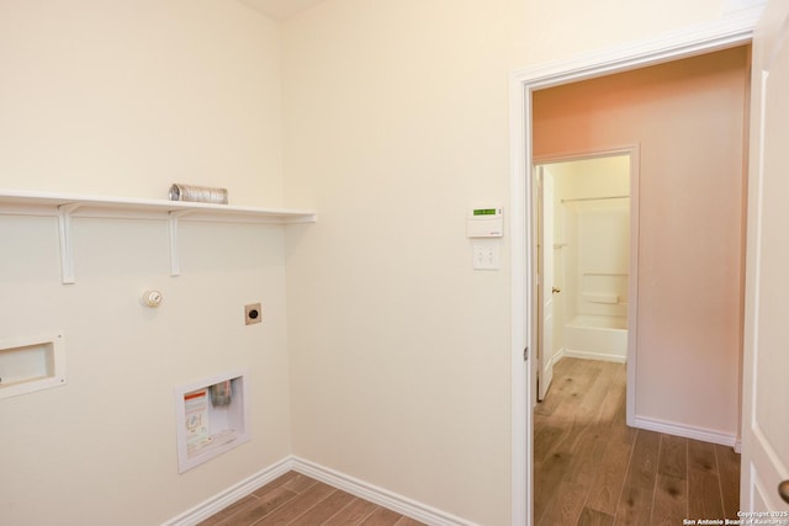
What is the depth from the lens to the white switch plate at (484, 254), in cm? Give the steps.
Edges: (486, 239), (486, 270)
Real size across the line of sight ≈ 14.4 cm
Size in the image = 270 - 239 = 31 px
Focal length ≈ 410 px
Distance from the camera = focal length · real size / size in the image = 410 · 14.4 / 31 = 190.5 cm
